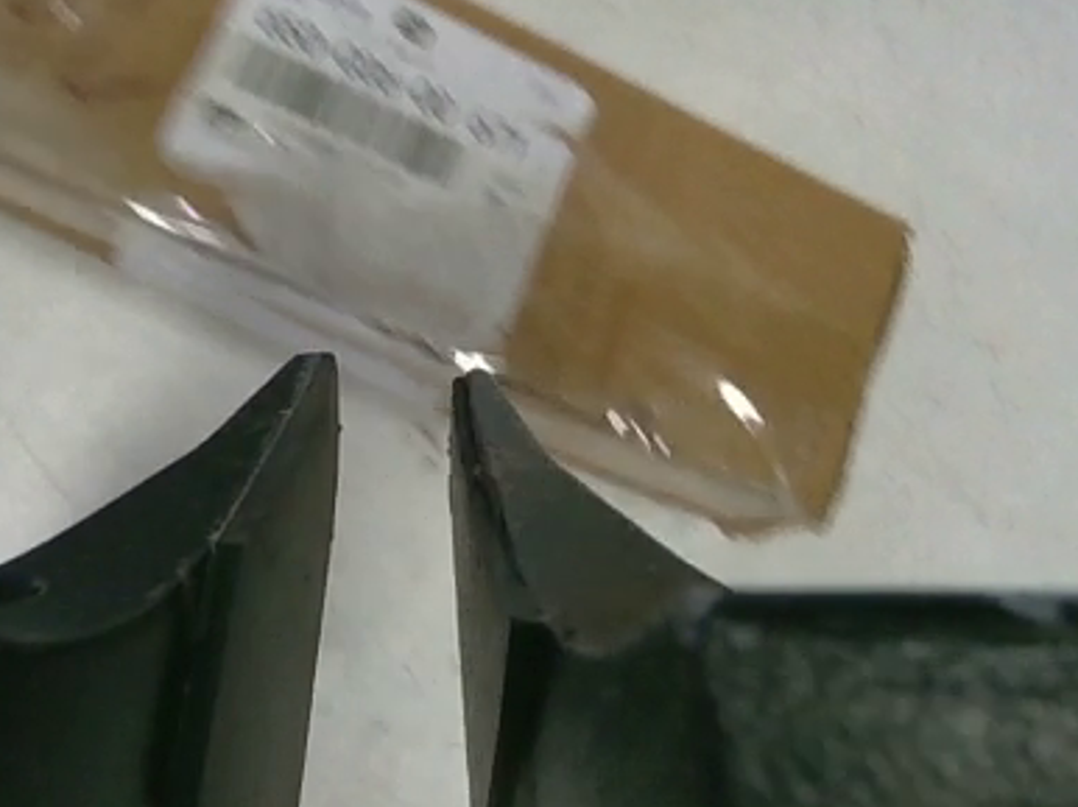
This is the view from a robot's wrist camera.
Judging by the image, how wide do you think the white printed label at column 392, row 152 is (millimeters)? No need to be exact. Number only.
73
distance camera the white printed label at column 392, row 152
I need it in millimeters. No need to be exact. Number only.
207
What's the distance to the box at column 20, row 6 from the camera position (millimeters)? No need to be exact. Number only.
197
